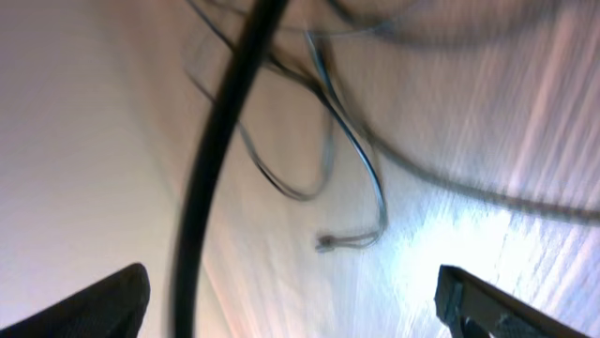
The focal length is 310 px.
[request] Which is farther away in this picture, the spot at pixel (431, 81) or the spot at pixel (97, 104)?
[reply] spot at pixel (97, 104)
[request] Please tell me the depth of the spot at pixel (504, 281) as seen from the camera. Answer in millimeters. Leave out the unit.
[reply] 175
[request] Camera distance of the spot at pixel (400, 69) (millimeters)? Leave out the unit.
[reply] 164
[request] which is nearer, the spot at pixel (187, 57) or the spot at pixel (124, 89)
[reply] spot at pixel (187, 57)
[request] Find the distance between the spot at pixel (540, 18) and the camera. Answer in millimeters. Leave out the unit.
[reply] 116
